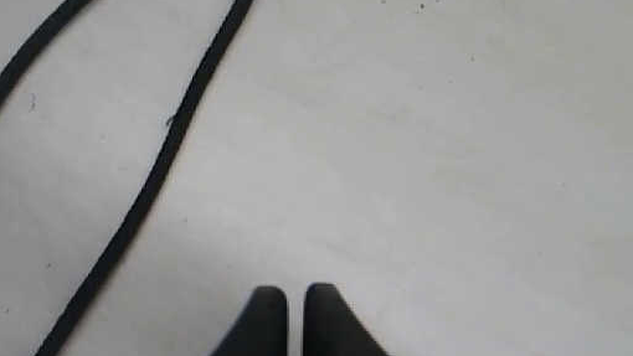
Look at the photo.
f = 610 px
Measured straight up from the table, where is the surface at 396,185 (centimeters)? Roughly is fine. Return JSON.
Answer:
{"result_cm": 0}
